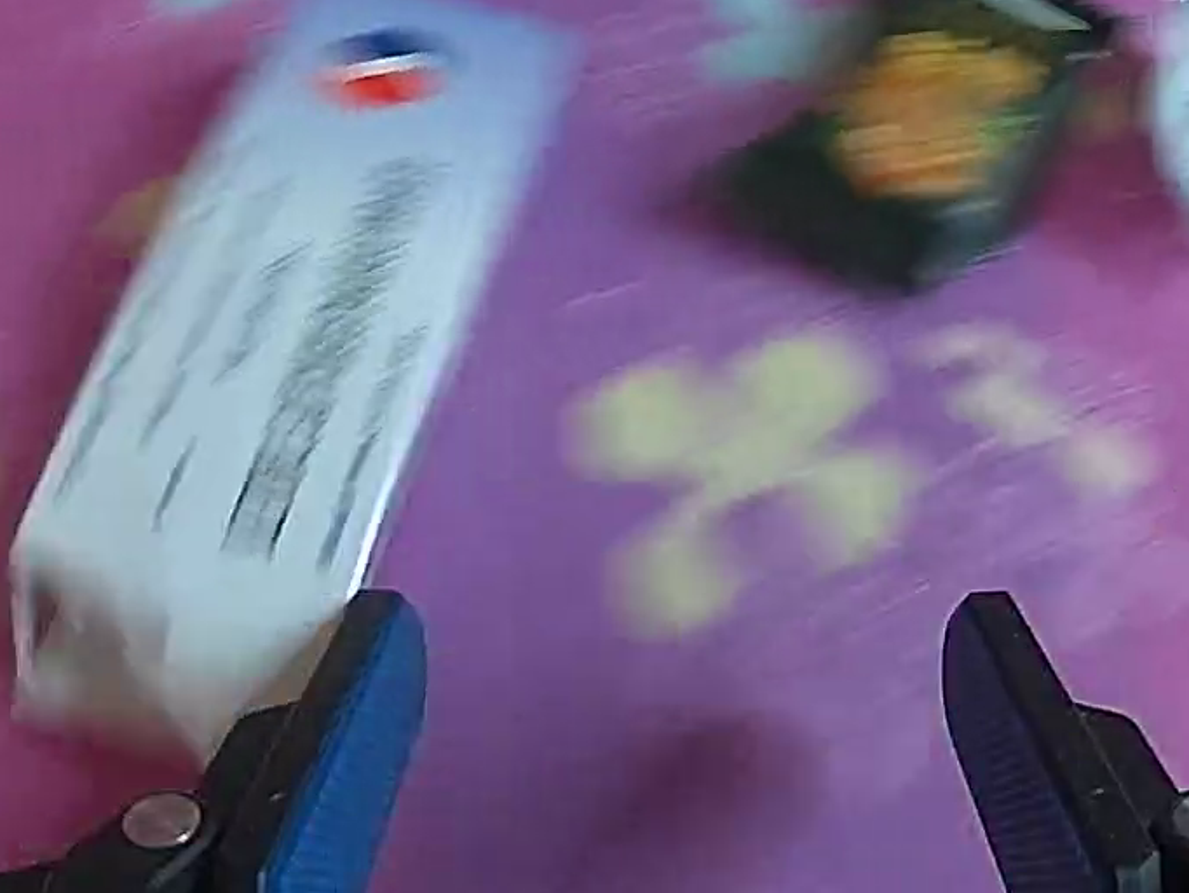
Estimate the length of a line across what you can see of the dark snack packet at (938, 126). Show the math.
Actual span ≈ 3.9 cm
Endpoints: (849, 56), (1031, 199)
Apparent span = sqrt((1031 - 849)^2 + (199 - 56)^2) = 231 px
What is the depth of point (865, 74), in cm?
17.3
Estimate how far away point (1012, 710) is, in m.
0.09
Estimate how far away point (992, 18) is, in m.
0.19
